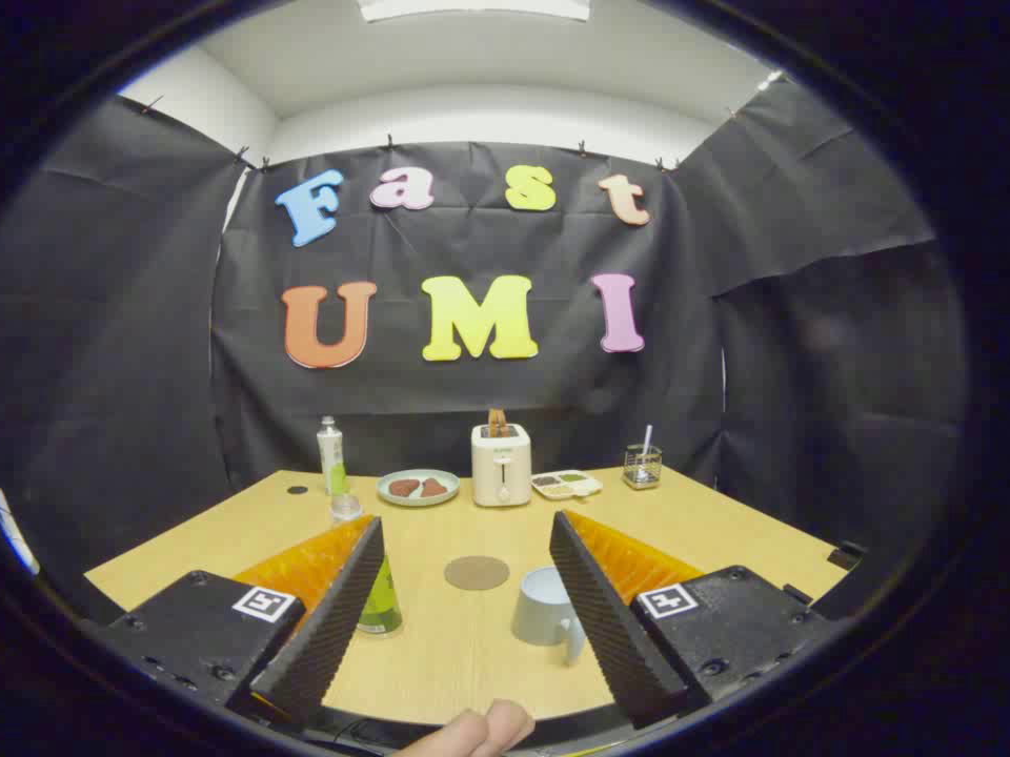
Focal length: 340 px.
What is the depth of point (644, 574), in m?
0.084
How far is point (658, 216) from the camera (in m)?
1.012
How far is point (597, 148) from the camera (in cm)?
103.4
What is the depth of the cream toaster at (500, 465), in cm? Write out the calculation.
Real size ≈ 11.9 cm
Edges: (472, 465), (530, 465)
Apparent size = 530 - 472 = 58 px
Depth = focal length · real size / apparent size = 340 · 11.9 / 58 = 69.8 cm
